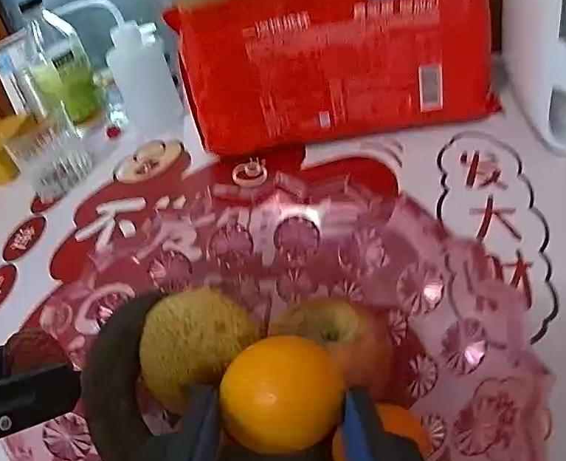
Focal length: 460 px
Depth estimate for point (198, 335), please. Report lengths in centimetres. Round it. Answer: ~21 cm
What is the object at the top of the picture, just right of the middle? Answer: It is a red package with white printing on it.
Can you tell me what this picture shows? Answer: A gripper is at an orange in a pink see-through dish of fruit, on a table with a red and white printed cover, with a red package and some bottles behind it.
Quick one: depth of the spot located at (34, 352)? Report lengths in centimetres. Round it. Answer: ~16 cm
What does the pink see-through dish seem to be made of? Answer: It looks like clear pink plastic or glass.
